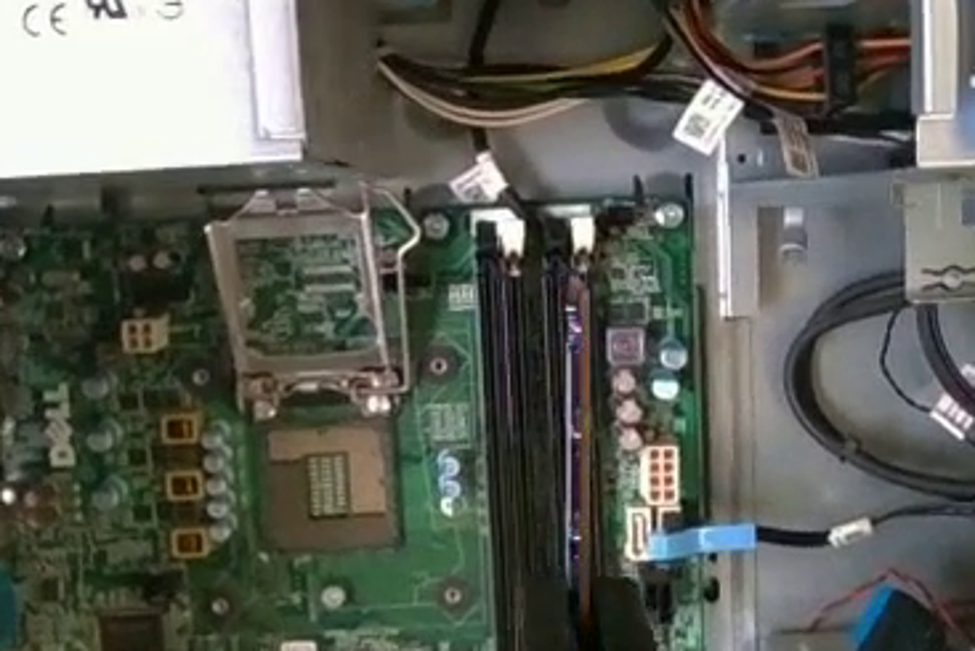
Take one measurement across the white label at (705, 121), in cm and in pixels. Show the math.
Physical size ≈ 1.8 cm
Endpoints: (690, 145), (727, 90)
Size in the image = √((727 − 690)² + (145 − 90)²) = 66 px
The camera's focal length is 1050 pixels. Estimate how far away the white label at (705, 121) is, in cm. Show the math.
Depth = focal length × physical size ÷ size in the image = 1050 × 1.8 ÷ 66 = 28.6 cm
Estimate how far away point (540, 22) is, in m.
0.328
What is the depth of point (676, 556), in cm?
31.7
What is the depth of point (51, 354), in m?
0.329
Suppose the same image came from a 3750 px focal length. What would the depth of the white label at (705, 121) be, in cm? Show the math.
Depth = focal length × physical size ÷ size in the image = 3750 × 1.8 ÷ 66 = 102.3 cm
